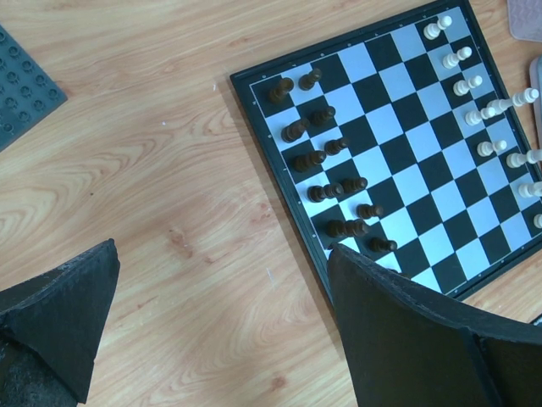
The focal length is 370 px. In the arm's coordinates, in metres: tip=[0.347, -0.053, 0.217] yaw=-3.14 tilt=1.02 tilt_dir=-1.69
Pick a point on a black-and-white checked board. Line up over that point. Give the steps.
Black-and-white checked board: at (457, 220)
Going straight down, the gripper lands at: (180, 249)
Error right in the picture ≈ 0.304 m
Error up in the picture ≈ 0.035 m
Picture right, in the arm's axes = (cos(yaw), sin(yaw)) = (cos(-3.14), sin(-3.14)) = (-1.000, -0.002)
Picture up, in the arm's axes = (-sin(yaw), cos(yaw)) = (0.002, -1.000)
Move = error right * picture right + error up * picture up = 0.304 * (-1.000, -0.002) + 0.035 * (0.002, -1.000) = (-0.304, -0.036) m
Goal = tip + move = (0.347, -0.053) + (-0.304, -0.036) = (0.043, -0.089) m
Distance to move = sqrt((-0.304)^2 + (-0.036)^2) = 0.306 m
Lined up before the move (within 0.02 m)? 0.306 >= 0.02, so no
